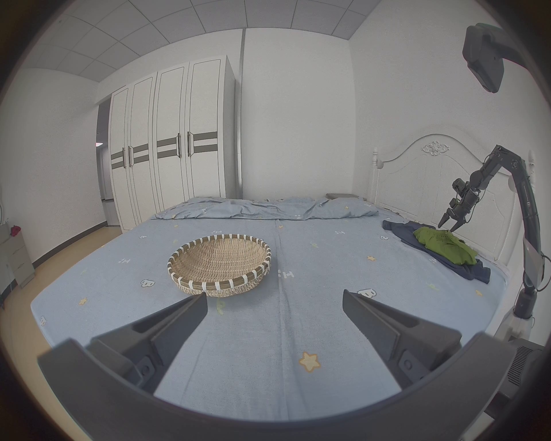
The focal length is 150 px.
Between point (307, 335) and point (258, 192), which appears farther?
point (258, 192)

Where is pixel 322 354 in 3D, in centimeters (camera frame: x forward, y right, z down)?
(19.7, 8.3, 23.3)

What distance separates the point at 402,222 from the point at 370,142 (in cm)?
108.5

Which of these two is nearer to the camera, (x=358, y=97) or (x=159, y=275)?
(x=159, y=275)

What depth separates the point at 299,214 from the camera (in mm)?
917

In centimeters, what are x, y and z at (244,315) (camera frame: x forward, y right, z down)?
(28.1, -6.6, 20.2)

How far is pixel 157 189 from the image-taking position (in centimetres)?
132.6

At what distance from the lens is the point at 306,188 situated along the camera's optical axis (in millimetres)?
1939

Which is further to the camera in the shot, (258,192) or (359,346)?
(258,192)

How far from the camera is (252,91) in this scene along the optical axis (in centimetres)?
149.8

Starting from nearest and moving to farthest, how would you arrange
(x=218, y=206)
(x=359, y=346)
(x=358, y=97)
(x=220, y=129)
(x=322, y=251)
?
(x=359, y=346)
(x=322, y=251)
(x=218, y=206)
(x=220, y=129)
(x=358, y=97)

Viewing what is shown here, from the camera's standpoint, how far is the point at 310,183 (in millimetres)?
1919

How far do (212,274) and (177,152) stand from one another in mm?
1396

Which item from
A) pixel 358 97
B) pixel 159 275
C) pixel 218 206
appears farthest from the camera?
pixel 358 97

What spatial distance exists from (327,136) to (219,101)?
53.51 inches

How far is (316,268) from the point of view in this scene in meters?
0.444

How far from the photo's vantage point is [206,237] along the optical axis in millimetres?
475

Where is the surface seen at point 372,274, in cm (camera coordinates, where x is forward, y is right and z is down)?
(39.8, 30.3, 16.6)

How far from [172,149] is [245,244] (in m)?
1.397

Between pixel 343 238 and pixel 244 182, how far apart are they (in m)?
1.541

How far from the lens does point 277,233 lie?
694 millimetres

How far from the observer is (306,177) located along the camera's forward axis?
1.895 m

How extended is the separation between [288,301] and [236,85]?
2247 mm
